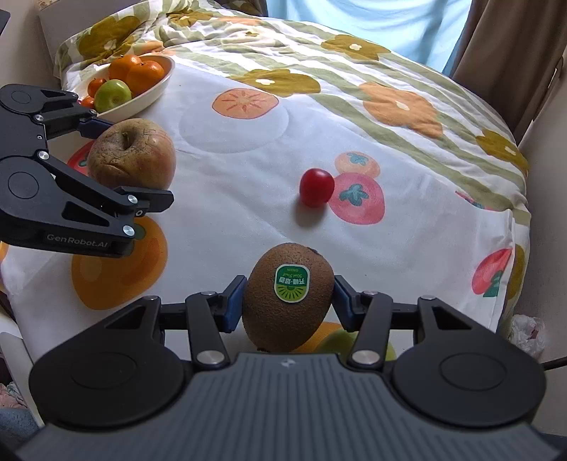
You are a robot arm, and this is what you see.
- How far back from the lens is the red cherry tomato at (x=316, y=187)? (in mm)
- about 219 mm
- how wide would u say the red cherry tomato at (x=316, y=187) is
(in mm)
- about 29 mm
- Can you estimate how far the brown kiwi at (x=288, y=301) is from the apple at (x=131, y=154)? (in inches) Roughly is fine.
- about 5 in
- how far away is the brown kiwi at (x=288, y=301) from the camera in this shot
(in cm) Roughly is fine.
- about 12 cm
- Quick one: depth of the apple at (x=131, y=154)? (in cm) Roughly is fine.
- about 15 cm
